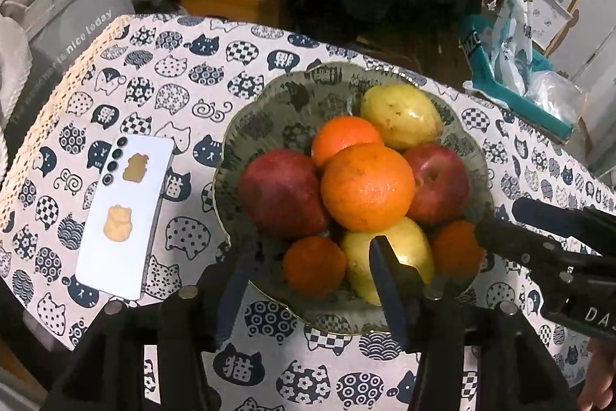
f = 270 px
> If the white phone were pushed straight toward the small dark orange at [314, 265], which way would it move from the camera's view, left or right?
Right.
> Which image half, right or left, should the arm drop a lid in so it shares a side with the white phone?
Left.
